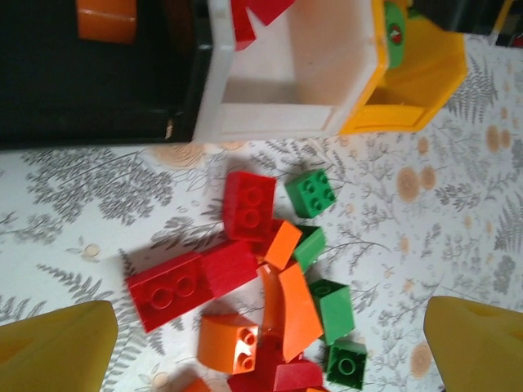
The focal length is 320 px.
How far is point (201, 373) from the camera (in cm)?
22.9
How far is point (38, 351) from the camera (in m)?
0.064
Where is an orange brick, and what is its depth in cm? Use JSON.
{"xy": [106, 17], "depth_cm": 18.7}
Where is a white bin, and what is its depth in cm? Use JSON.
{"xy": [278, 106], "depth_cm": 21.6}
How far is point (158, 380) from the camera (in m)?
0.213
